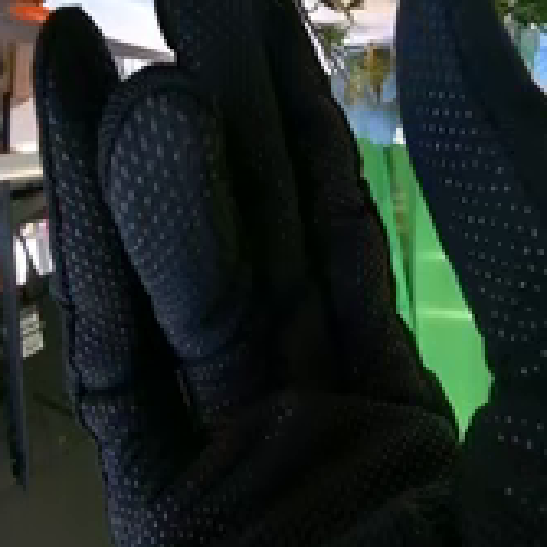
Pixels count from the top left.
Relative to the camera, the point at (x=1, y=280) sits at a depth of 44.7 centimetres.
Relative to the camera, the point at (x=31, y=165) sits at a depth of 42.2 centimetres.
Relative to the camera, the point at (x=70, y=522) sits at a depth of 53.6 centimetres.
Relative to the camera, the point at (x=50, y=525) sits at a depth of 51.9 centimetres.
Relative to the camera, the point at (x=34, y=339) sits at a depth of 51.2 centimetres.
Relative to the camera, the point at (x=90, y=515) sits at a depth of 55.4 centimetres.
